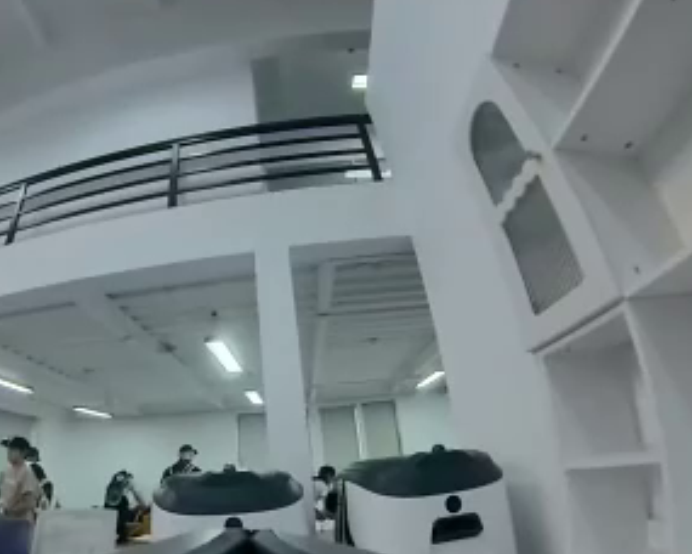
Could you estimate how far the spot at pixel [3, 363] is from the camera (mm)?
3370mm

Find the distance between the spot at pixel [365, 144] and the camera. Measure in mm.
3052mm

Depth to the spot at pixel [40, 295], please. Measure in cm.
210.1cm

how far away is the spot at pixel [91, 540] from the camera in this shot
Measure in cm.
119.5cm

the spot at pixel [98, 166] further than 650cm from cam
nope

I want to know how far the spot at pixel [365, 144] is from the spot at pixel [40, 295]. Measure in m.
2.815m

